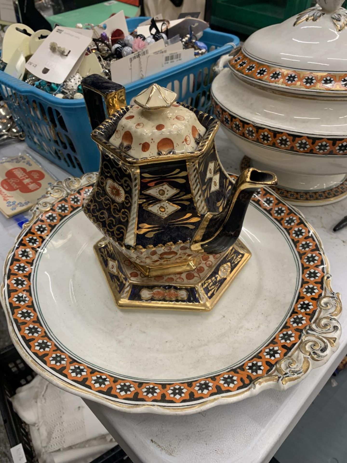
the victorian teapot z-depth: 38.5 cm
3D distance between the victorian teapot at (163,200) and the gilded teapot base at (171,284): 10.1 cm
distance point (122,74) to point (311,308): 36.5 cm
farther from lens, point (19,296) or point (83,130): point (83,130)
point (122,74) camera depth: 57.9 cm
camera range to the gilded teapot base at (171,284): 45.0 cm
depth to point (311,308): 41.5 cm
Distance (point (83,130), point (19,296)): 24.0 cm
